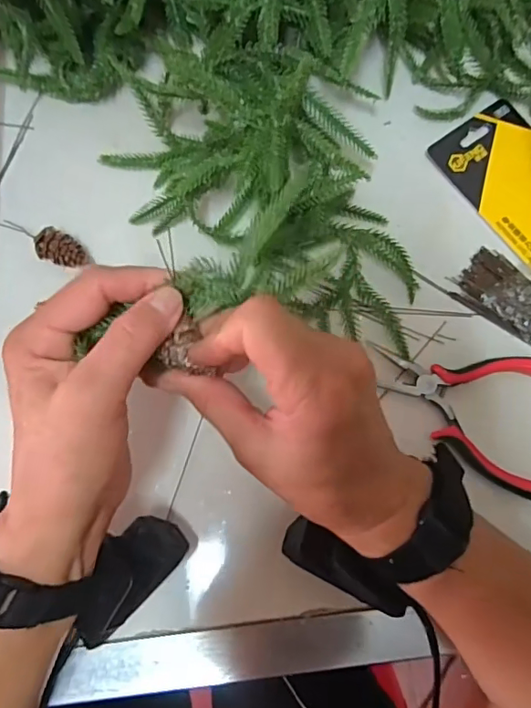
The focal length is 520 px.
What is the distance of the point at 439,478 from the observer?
0.26 m

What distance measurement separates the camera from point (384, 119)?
387 millimetres

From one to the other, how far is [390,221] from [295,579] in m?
0.25

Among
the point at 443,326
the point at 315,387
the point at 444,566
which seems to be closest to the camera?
the point at 315,387

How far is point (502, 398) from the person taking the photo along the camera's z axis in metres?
0.34

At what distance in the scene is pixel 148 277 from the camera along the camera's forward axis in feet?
0.77

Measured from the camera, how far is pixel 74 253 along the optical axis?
345 millimetres

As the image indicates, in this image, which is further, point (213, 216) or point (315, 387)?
point (213, 216)

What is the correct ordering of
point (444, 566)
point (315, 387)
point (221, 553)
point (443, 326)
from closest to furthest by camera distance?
1. point (315, 387)
2. point (444, 566)
3. point (221, 553)
4. point (443, 326)

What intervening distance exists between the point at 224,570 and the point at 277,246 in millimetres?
205

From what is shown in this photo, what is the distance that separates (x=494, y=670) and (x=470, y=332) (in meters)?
0.19

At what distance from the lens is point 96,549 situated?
246 mm

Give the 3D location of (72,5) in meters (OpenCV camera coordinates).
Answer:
(-0.131, -0.237, 0.353)

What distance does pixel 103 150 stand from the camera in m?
0.38

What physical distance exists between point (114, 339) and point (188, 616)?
187 millimetres

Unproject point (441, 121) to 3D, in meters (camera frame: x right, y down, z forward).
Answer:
(0.131, -0.173, 0.387)

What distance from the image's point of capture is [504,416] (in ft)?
1.11

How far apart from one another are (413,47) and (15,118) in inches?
11.98

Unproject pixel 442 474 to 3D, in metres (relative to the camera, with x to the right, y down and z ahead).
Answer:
(0.090, 0.061, 0.263)

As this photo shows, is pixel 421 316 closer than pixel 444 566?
No

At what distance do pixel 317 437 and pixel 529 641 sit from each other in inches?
5.63

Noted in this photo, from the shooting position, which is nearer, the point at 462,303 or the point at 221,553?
the point at 221,553

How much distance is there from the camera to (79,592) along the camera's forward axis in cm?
25.4
